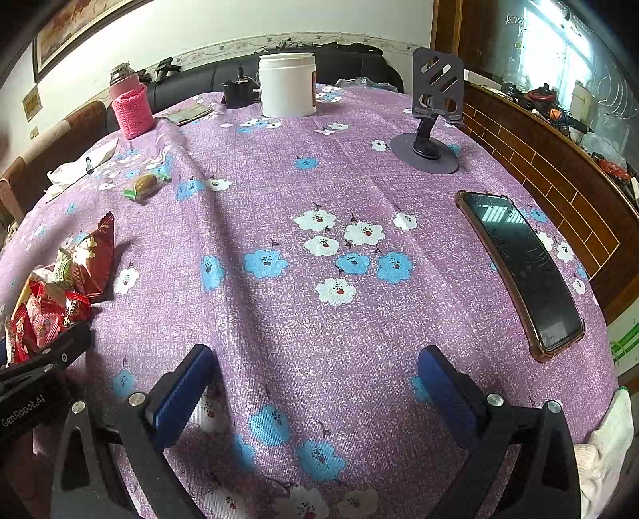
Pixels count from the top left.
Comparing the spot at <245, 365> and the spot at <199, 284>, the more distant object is the spot at <199, 284>.
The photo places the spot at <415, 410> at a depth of 9.2 centimetres.
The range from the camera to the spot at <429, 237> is 15.6 centimetres.
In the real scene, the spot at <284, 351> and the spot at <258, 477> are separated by 6.1 centimetres, point to point.
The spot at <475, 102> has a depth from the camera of 65.7 centimetres.
